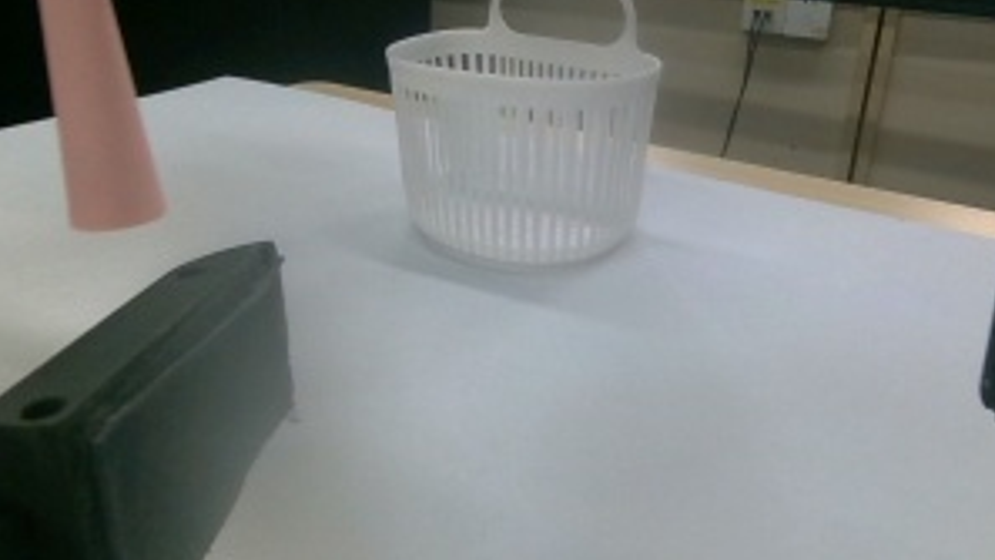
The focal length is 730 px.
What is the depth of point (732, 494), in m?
0.22
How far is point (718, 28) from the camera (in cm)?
149.9
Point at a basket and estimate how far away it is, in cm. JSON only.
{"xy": [524, 108], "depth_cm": 31.7}
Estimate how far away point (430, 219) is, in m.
0.37
